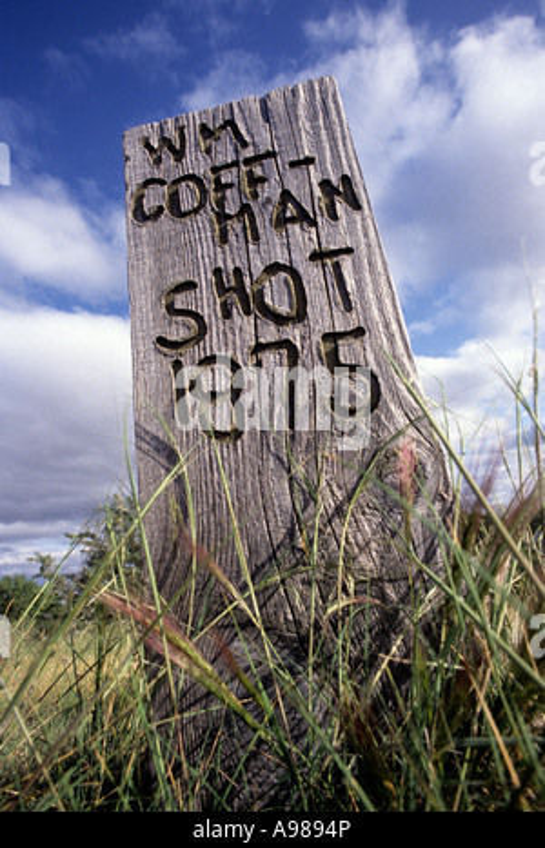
By my estimate, the wooden grave marker at (238, 318) is 952 millimeters from the camera.
Width-wise, the wooden grave marker at (238, 318) comes in at 287 millimeters.
The overall length of the wooden grave marker at (238, 318) works out to 700 millimeters.
